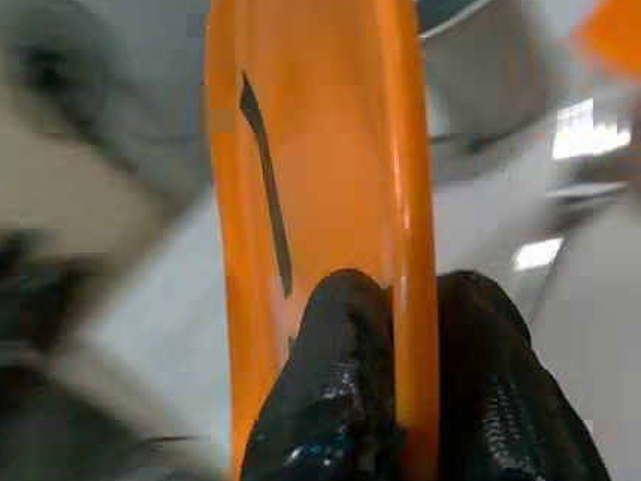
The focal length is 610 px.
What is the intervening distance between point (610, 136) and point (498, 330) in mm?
267

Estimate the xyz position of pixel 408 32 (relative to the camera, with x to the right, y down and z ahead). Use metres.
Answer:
(0.010, -0.023, 0.065)

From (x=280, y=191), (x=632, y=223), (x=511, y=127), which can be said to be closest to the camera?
(x=280, y=191)

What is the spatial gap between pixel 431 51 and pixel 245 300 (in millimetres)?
178

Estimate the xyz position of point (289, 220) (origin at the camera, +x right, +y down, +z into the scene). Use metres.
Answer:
(-0.008, -0.005, 0.157)

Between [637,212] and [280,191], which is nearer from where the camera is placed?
[280,191]

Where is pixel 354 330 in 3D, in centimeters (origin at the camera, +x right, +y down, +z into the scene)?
(0.4, 1.0, 6.9)

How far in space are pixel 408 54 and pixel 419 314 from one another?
0.028m

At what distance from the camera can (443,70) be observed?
332 millimetres

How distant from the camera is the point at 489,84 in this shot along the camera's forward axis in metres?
0.332

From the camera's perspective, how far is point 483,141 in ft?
1.199

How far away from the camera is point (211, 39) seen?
20.9 centimetres

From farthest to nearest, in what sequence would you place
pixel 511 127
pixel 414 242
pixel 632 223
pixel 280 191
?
pixel 511 127
pixel 632 223
pixel 280 191
pixel 414 242

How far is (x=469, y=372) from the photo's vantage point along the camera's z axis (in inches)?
2.53

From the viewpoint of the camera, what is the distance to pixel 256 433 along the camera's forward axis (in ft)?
0.207

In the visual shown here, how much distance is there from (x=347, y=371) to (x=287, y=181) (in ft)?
0.317

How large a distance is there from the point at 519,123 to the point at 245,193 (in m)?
0.196

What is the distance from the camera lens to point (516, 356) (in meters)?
0.065

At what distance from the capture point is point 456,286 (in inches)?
3.08

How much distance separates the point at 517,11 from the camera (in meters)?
0.318

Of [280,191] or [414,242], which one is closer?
[414,242]

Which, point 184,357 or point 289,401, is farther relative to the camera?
point 184,357
